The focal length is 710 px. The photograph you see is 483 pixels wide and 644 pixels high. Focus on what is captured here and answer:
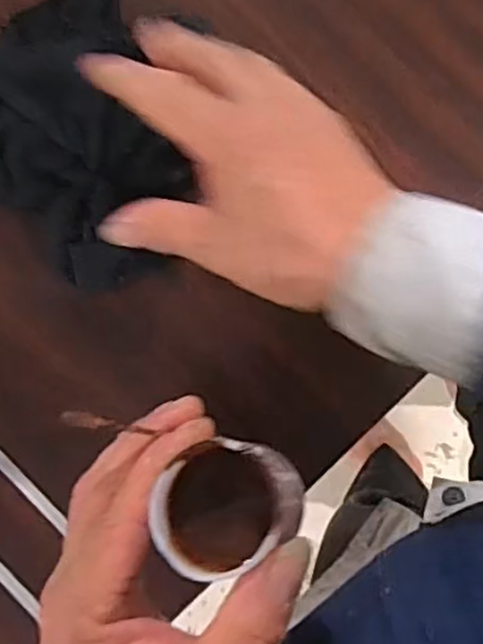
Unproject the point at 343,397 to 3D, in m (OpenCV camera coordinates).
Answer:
(0.062, 0.045, 0.431)

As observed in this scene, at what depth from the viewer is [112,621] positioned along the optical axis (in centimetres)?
25.6

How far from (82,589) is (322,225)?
0.162 m

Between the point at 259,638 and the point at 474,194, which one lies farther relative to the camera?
the point at 474,194

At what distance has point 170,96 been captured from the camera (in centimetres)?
29.4

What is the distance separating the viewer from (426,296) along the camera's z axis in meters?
0.264

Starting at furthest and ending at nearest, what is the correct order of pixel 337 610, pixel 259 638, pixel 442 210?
pixel 337 610
pixel 442 210
pixel 259 638

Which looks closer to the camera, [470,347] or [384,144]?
[470,347]

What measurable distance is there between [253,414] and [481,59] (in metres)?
0.245

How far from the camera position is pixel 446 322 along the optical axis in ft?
0.869

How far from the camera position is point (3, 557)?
1.457 feet

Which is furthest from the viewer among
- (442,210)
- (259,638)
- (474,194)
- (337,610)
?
(474,194)

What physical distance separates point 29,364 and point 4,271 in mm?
60

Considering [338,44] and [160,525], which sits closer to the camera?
[160,525]

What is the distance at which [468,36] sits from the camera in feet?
1.292

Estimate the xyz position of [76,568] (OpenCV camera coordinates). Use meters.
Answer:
(-0.061, 0.091, 0.268)

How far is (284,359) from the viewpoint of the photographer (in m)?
0.429

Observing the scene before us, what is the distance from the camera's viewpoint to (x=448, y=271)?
25.8 cm

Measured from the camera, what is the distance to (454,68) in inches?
15.53

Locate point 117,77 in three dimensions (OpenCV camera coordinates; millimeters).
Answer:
(-54, -107, 307)

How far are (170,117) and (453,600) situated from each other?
231mm

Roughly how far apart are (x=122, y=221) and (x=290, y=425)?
0.170 metres

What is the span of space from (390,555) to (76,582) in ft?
0.489
